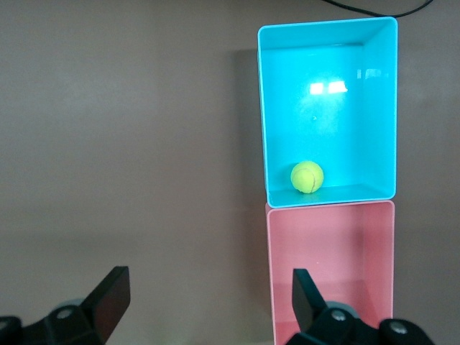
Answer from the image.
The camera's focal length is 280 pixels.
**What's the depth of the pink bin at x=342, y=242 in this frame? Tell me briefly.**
Depth: 63.5 cm.

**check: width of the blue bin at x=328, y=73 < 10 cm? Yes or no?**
No

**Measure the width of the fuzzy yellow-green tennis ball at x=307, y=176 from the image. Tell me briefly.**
Looks like 6.4 cm.

